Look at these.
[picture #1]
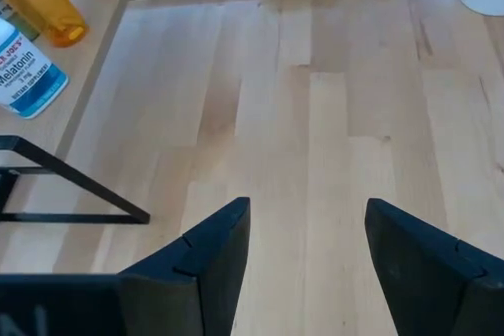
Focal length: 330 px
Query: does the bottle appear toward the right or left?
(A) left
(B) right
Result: A
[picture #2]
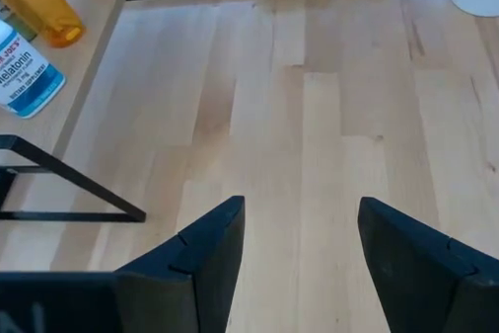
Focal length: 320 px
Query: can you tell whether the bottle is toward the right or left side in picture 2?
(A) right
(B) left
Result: B
